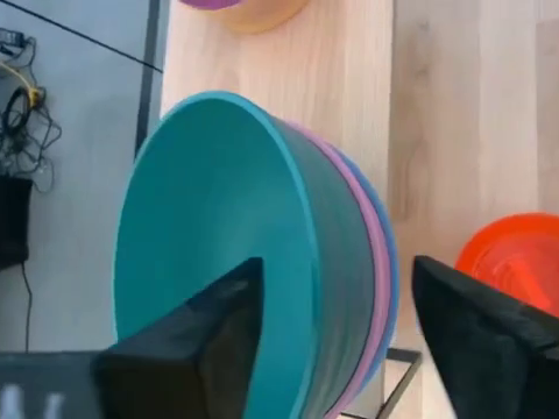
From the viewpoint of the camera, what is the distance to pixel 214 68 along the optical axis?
0.294 meters

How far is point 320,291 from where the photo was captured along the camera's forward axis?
109 millimetres

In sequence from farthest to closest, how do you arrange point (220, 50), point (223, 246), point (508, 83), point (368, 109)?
point (508, 83)
point (220, 50)
point (368, 109)
point (223, 246)

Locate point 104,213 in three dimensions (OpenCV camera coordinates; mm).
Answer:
(-801, 19, 1790)

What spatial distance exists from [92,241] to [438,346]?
6.388ft

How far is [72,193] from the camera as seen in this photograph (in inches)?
75.14

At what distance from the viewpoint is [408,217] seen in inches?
13.98

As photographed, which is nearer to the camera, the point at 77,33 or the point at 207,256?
the point at 207,256

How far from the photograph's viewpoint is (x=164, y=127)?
17.4 cm

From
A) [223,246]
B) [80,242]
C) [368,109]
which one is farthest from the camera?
[80,242]

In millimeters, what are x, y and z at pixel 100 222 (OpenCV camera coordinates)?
(-820, 62, 1796)

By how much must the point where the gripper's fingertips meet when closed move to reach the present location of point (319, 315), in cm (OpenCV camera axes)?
(-0.6, 1.1, 0.1)

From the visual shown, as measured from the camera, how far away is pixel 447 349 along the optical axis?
83 millimetres

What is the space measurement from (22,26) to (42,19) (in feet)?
0.788

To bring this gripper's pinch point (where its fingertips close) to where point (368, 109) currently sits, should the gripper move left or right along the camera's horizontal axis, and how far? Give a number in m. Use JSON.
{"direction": "right", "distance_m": 0.038}

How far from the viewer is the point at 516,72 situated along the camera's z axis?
1.063 ft

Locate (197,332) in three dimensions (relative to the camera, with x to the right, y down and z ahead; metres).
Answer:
(-0.014, 0.021, 0.065)

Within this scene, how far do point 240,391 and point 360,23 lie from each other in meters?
0.235

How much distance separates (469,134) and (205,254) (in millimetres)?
268

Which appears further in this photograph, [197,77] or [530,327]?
[197,77]

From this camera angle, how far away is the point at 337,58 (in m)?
0.247

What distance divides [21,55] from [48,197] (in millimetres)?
839

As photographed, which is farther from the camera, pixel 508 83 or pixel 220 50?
pixel 508 83

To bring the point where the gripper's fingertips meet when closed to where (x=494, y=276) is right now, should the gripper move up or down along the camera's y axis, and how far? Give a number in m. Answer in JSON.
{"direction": "down", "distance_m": 0.038}

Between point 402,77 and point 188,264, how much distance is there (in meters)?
0.290

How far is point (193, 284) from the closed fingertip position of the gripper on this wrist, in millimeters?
124

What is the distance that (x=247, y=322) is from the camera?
0.086 metres
